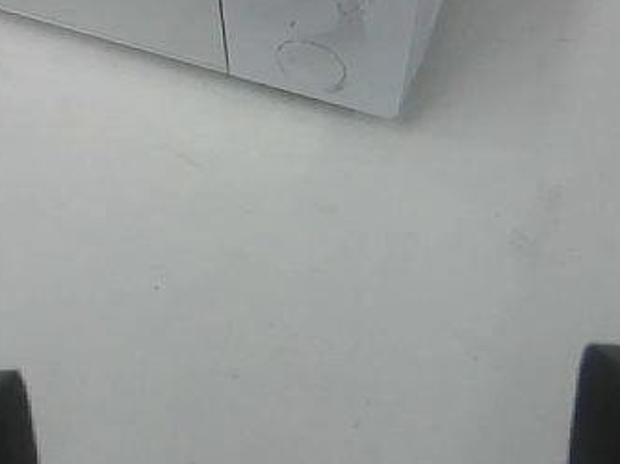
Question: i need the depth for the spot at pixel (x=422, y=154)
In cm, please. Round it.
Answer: 49

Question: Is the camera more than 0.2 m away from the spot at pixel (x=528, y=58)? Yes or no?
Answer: yes

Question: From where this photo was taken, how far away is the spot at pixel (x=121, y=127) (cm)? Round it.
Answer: 49

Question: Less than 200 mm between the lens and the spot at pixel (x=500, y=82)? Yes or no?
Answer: no

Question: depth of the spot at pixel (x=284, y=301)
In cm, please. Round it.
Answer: 45

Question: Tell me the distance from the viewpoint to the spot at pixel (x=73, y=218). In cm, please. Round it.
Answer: 46

